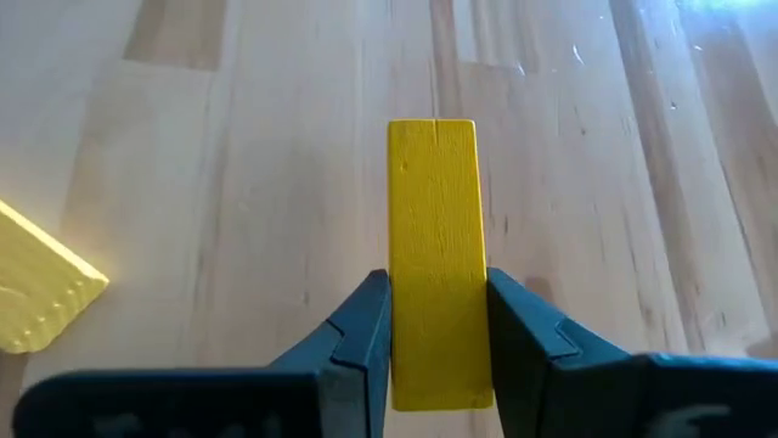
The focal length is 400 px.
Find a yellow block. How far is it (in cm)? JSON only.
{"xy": [441, 371], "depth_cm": 8.9}
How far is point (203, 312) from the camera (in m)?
0.114
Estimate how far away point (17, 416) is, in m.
0.035
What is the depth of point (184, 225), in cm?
11.9
